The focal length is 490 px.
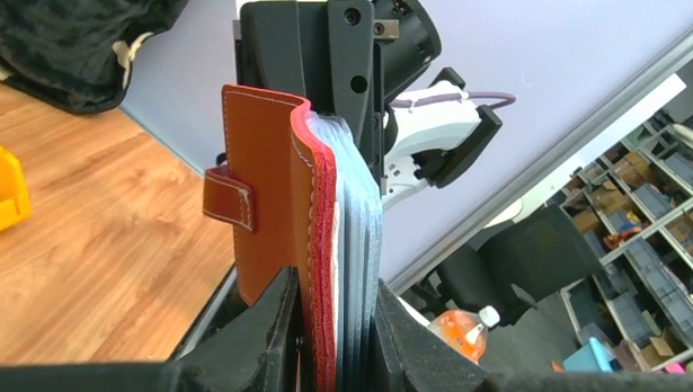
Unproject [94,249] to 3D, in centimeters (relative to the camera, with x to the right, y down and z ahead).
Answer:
(-32.1, 6.8, 60.8)

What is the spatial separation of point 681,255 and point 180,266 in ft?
16.20

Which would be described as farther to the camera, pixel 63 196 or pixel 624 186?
pixel 624 186

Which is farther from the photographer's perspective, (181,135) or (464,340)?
(181,135)

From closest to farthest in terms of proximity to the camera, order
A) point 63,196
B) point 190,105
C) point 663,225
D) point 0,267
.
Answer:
point 0,267 < point 63,196 < point 190,105 < point 663,225

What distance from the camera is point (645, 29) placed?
747mm

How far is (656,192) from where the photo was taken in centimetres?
525.4

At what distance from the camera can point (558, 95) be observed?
2.638ft

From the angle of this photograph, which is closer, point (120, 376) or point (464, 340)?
point (120, 376)

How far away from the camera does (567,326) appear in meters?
4.78

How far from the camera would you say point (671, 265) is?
4531 mm

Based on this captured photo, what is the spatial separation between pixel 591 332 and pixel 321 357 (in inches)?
203.87

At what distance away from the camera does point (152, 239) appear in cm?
69.0

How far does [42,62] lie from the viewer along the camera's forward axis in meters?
0.68

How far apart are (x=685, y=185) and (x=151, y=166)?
5.49 metres

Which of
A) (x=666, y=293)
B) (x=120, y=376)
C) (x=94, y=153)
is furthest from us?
(x=666, y=293)

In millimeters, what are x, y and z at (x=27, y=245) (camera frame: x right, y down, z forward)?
(-368, 56, 548)

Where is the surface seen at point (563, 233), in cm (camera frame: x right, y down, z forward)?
(120.0, 21.0, 268.9)

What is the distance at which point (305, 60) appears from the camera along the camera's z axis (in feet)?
0.70

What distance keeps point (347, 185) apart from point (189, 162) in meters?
0.87

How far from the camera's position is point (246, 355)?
0.08 m

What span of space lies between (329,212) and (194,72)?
840 mm

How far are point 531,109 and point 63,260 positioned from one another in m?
0.73
